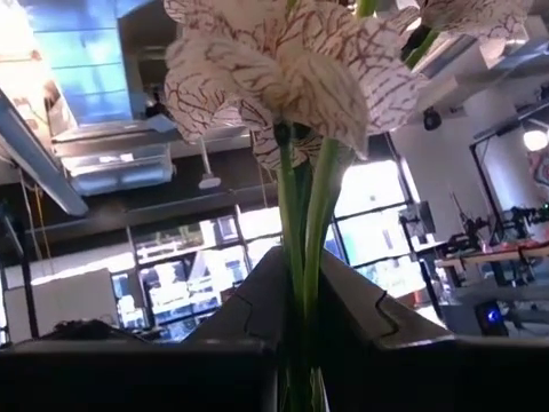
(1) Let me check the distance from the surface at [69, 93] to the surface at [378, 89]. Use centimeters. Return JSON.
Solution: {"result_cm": 265.4}
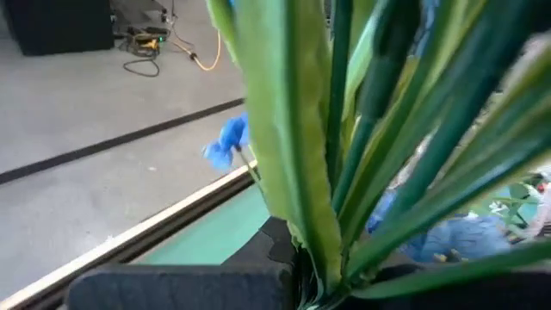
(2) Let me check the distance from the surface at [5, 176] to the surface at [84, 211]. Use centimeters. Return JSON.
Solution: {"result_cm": 42.9}
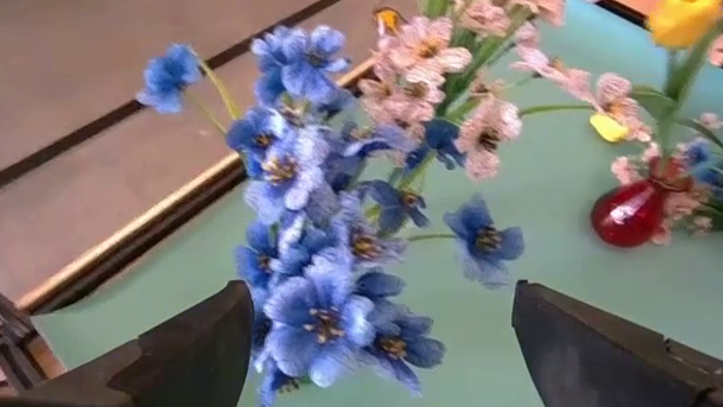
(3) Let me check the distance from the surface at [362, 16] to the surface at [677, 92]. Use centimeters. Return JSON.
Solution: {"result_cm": 195.3}
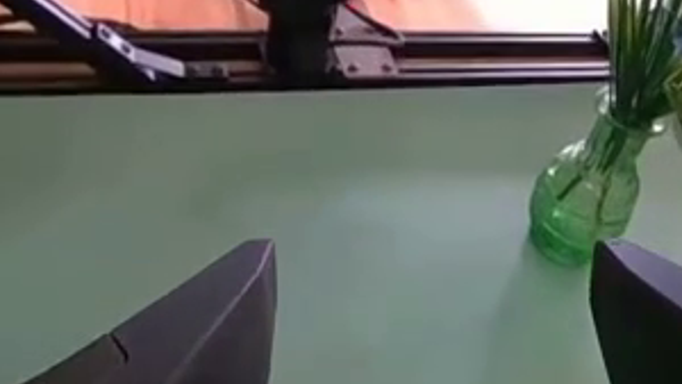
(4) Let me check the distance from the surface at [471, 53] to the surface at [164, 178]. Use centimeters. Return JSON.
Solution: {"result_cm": 33.0}
